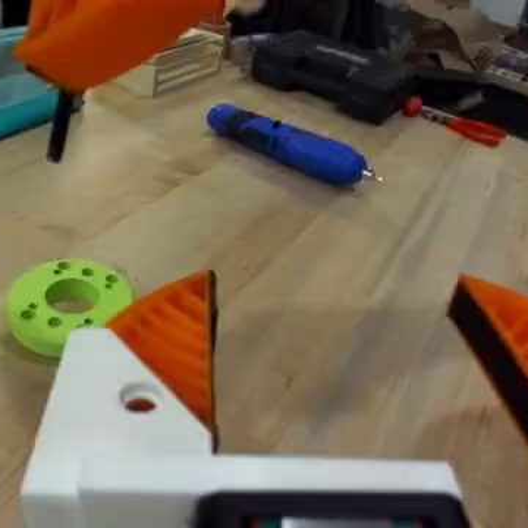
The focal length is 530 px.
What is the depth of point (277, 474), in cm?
12.3
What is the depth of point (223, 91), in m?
0.823
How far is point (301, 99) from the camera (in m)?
0.847
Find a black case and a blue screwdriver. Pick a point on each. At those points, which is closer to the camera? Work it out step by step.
Black case: at (323, 66), depth ≈ 82.3 cm
Blue screwdriver: at (323, 159), depth ≈ 61.3 cm
Compare the depths: 61.3 < 82.3
Closer to the camera: blue screwdriver
